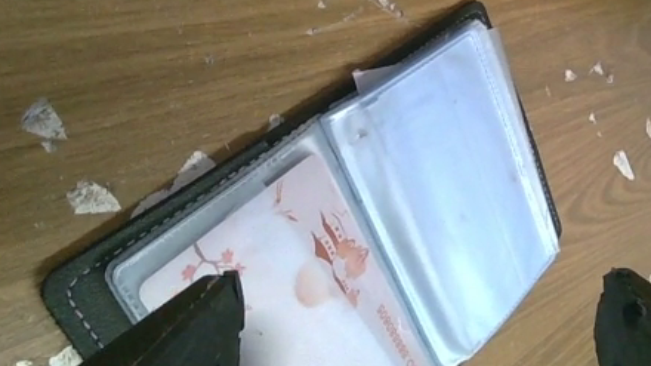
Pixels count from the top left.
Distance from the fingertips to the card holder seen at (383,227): 2.9 in.
